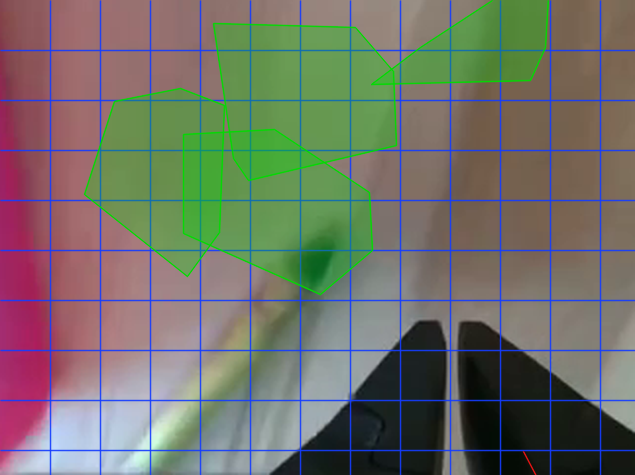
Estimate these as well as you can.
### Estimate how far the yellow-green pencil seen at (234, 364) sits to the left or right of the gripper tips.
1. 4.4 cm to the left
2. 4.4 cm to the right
1.

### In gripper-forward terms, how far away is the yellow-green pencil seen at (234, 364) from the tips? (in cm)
1.7 cm.

